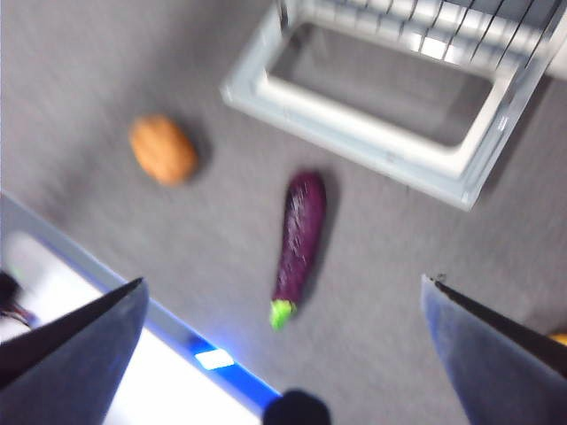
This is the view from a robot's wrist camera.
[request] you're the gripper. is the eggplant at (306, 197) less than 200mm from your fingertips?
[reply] no
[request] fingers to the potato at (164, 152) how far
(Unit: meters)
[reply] Around 0.359m to the potato at (164, 152).
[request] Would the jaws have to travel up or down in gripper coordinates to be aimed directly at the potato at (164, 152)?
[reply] You'd move down.
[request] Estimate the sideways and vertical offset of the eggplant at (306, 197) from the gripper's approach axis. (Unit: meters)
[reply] Move the gripper 0.017m right and 0.064m down.
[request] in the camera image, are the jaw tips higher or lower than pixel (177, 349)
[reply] The jaw tips are higher in the camera image.
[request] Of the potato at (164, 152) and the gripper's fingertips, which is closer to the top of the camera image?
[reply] The potato at (164, 152) is nearer the top of the camera image than the gripper's fingertips.
